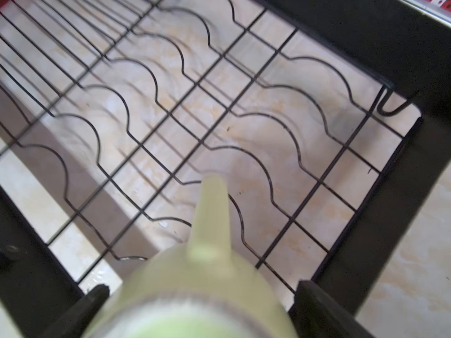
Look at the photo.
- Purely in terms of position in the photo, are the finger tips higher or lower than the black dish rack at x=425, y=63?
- lower
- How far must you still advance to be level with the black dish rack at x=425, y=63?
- 0.106 m
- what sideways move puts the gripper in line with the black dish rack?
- right by 0.158 m
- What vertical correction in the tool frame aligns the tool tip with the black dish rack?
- up by 0.093 m
